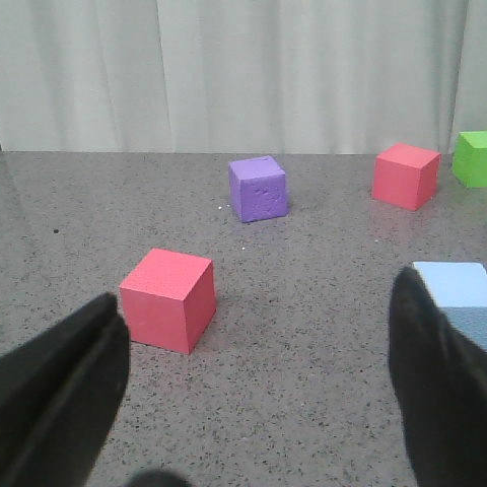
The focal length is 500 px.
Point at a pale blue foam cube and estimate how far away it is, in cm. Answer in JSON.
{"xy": [462, 288], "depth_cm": 40.7}
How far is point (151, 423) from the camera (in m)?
0.37
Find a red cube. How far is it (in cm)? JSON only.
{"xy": [168, 291], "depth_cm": 40.6}
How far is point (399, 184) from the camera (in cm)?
63.1
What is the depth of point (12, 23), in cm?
73.1
